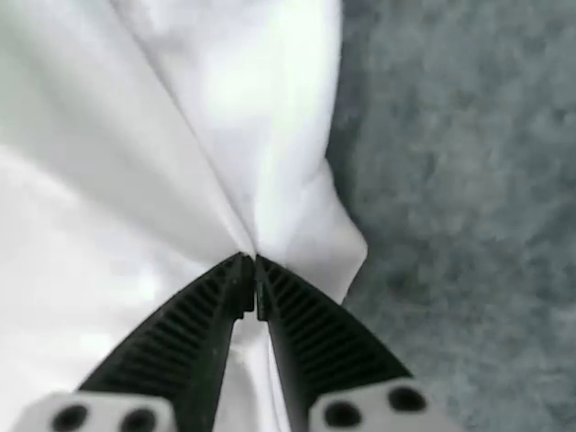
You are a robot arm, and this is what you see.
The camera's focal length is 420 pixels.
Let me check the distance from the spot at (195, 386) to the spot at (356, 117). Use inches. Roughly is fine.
3in
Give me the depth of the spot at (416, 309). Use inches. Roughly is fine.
5in
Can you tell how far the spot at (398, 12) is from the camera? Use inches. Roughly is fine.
3in
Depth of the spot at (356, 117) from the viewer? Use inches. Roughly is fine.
4in
